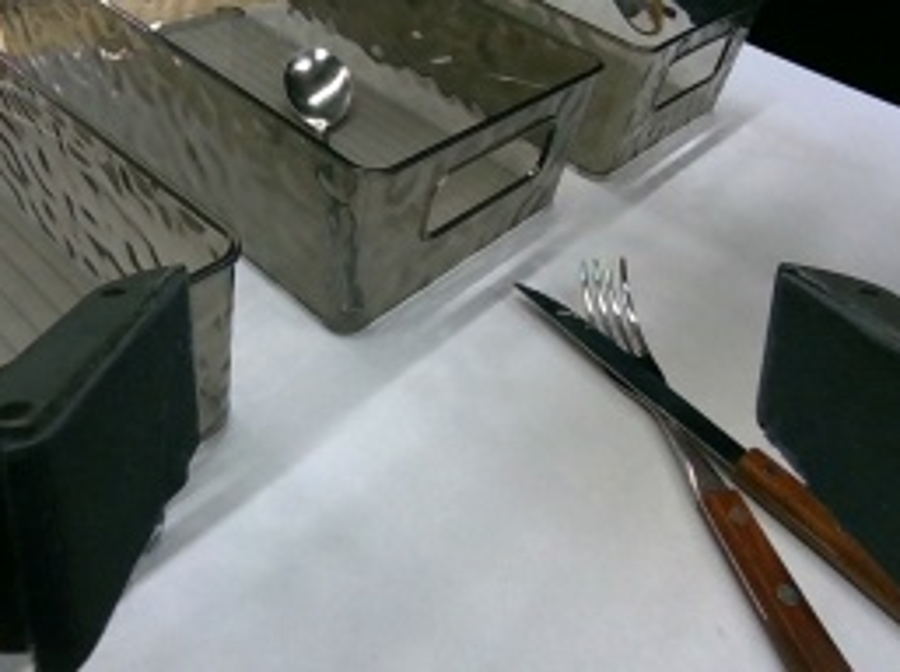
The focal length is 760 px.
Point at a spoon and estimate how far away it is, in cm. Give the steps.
Position in the image: (320, 82)
Endpoints: (291, 58), (346, 113)
Size in pixels = sqrt((346 - 291)^2 + (113 - 58)^2) = 78 px
Actual size ≈ 3.9 cm
Depth = focal length * actual size / size in pixels = 760 * 3.9 / 78 = 38.0 cm
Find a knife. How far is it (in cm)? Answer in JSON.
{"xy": [772, 488], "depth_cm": 25.3}
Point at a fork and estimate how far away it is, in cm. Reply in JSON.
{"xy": [782, 610], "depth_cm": 22.0}
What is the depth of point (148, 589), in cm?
20.5
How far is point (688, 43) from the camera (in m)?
0.383
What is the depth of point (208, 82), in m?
0.275
